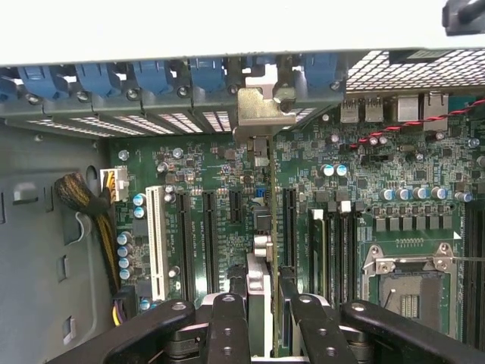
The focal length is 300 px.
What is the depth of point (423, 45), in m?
0.079
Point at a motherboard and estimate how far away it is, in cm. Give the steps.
Pixel: (373, 227)
Edges: (115, 211), (475, 225)
Size in pixels = √((475 − 115)² + (225 − 211)²) = 360 px
Real size ≈ 28.2 cm
Depth = focal length × real size / size in pixels = 300 × 28.2 / 360 = 23.5 cm
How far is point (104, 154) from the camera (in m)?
0.229
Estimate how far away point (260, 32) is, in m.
0.078
